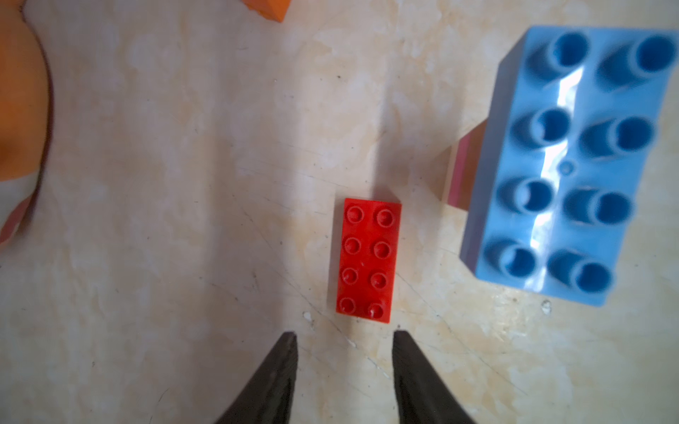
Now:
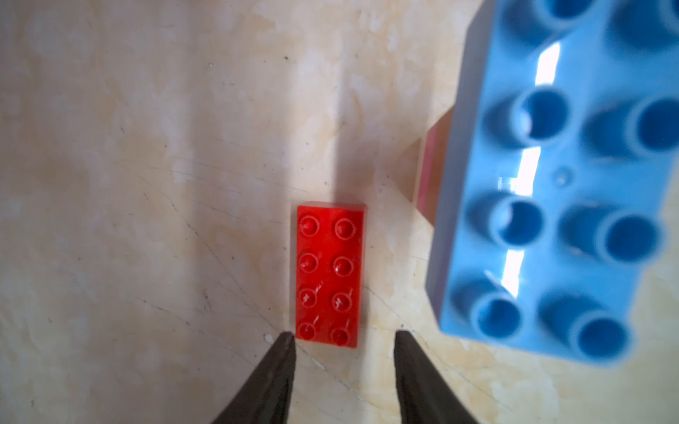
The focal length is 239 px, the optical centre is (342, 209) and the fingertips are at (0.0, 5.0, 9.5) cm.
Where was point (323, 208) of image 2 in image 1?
[367, 200]
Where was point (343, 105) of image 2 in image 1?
[385, 116]
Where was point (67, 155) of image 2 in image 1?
[148, 150]
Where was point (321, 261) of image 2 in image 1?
[363, 245]
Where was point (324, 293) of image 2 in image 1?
[364, 272]
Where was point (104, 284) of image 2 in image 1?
[167, 261]
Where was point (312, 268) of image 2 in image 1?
[355, 250]
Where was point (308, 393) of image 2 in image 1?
[339, 368]
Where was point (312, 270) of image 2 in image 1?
[355, 252]
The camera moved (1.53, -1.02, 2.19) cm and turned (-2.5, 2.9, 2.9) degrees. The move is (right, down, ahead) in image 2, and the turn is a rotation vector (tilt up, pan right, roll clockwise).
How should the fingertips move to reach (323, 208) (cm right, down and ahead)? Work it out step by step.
Same point in image 1: (367, 200)
Lens distortion: small
Without the rotation = (367, 200) rotated by (2.5, -2.9, -2.9) degrees = (354, 189)
Shift in x = 354 - 323 = 31 px
Pixels from centre = 354 - 342 = 12 px
Depth = (focal length × move right - pixels from centre × move ahead) / shift = (239 × 1.53 - 12 × 2.19) / 31 = (365.67 - 26.28) / 31 = 339.39 / 31 = 10.9 cm
Right of the camera = (x - centre x) × depth / focal length = (323 - 342) × 10.9 / 239 = -0.9 cm
Down from the camera = (y - centre y) × depth / focal length = (208 - 209) × 10.9 / 239 = 0.0 cm
From the fingertips = (right, down, depth) - fingertips = (-0.9, 0.0, 10.9) - (0.0, 5.0, 9.5) = (-0.9, -5.0, 1.4) cm
Would closing now pinch that exact spot? no
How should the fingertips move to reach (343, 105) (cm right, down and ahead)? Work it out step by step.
Same point in image 1: (385, 116)
Lens distortion: small
Without the rotation = (385, 116) rotated by (2.5, -2.9, -2.9) degrees = (368, 103)
Shift in x = 368 - 343 = 25 px
Pixels from centre = 368 - 342 = 26 px
Depth = (focal length × move right - pixels from centre × move ahead) / shift = (239 × 1.53 - 26 × 2.19) / 25 = (365.67 - 56.94) / 25 = 308.73 / 25 = 12.3 cm
Right of the camera ≈ 0.0 cm
Down from the camera ≈ -5.1 cm
From the fingertips = (right, down, depth) - fingertips = (0.0, -5.1, 12.3) - (0.0, 5.0, 9.5) = (0.0, -10.1, 2.8) cm
Would closing now pinch that exact spot? no
